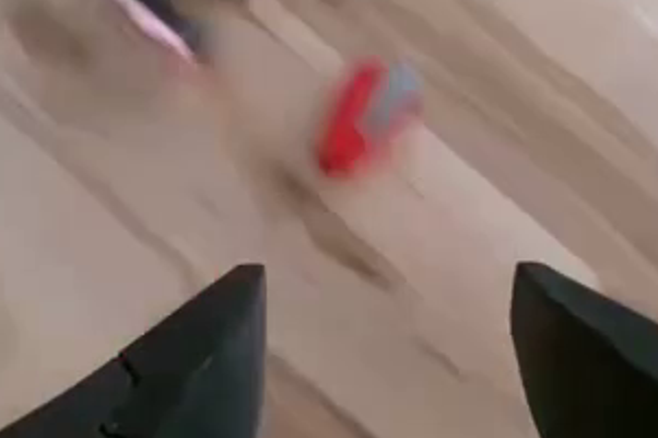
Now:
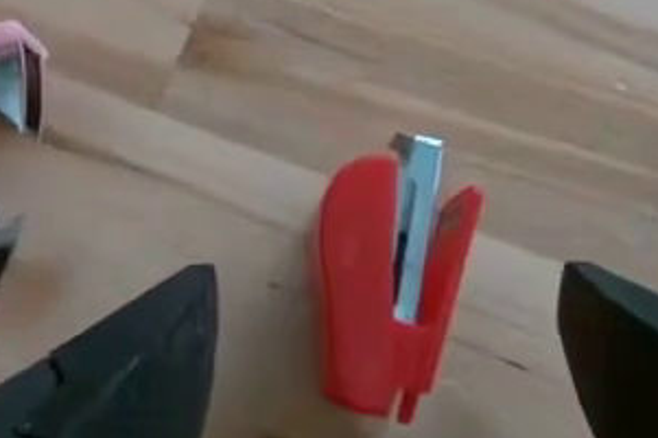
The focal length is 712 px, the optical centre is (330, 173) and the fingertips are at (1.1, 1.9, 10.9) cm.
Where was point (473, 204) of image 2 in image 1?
[419, 106]
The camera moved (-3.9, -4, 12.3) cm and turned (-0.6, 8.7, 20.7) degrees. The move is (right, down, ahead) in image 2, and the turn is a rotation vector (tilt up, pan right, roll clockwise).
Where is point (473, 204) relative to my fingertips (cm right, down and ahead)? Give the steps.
Same point in image 1: (419, 106)
Lens distortion: small
With the camera's turn undone = (419, 106) rotated by (0.6, -8.7, -20.7) degrees = (282, 91)
Parallax in x = 282 - 473 = -191 px
Pixels from centre = 282 - 330 = -48 px
Depth = (focal length * move right - pixels from centre * move ahead) / parallax = (712 * (-3.9) - (-48) * 12.3) / (-191) = (-2776.8 - (-590.4)) / (-191) = -2186.4 / (-191) = 11.4 cm
Right of the camera = (x - centre x) * depth / focal length = (473 - 330) * 11.4 / 712 = 2.3 cm
Down from the camera = (y - centre y) * depth / focal length = (204 - 173) * 11.4 / 712 = 0.5 cm
From the fingertips = (right, down, depth) - fingertips = (2.3, 0.5, 11.4) - (1.1, 1.9, 10.9) = (1.2, -1.4, 0.5) cm
Between the fingers? maybe
